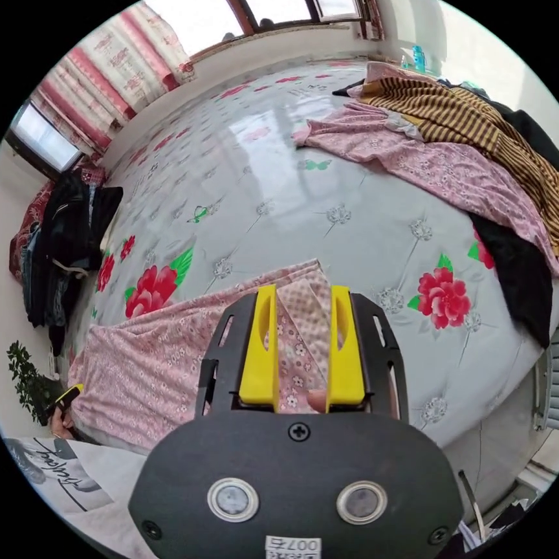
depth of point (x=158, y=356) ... 10.5 inches.
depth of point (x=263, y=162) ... 14.1 inches.
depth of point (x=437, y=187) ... 8.6 inches.
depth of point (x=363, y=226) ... 9.5 inches.
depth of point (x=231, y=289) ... 10.3 inches.
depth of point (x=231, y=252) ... 11.4 inches.
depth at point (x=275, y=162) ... 13.7 inches.
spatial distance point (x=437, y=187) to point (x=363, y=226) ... 6.8 inches.
